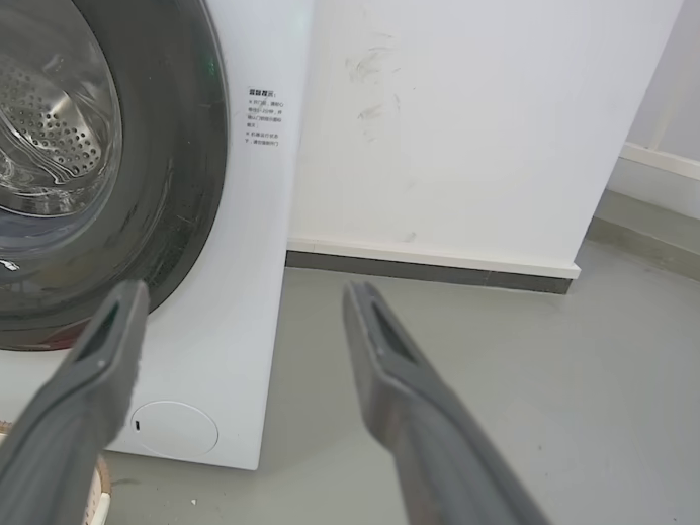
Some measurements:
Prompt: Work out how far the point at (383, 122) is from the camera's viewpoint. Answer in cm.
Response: 104.0

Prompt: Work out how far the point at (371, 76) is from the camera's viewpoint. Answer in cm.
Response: 99.4

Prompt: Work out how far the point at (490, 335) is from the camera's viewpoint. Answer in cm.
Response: 109.3

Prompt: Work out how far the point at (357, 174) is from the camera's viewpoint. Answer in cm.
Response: 108.6

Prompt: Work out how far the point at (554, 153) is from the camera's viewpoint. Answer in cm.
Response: 111.6

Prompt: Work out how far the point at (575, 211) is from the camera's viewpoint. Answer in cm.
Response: 118.5

